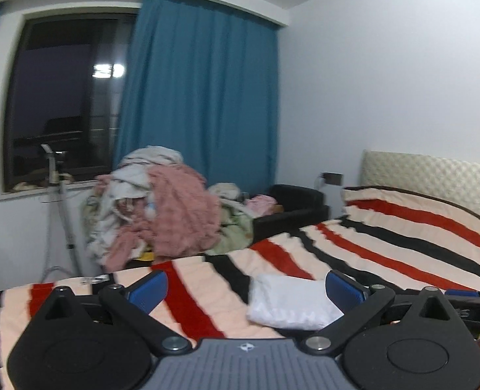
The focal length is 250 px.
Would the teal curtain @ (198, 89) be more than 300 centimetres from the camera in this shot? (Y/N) N
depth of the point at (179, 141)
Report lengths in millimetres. 1953 millimetres
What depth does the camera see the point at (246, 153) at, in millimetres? 2306 millimetres
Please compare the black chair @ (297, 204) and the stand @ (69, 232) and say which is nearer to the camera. the stand
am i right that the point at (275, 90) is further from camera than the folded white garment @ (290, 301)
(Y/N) Y
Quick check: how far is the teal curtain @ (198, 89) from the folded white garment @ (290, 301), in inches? 73.2 inches
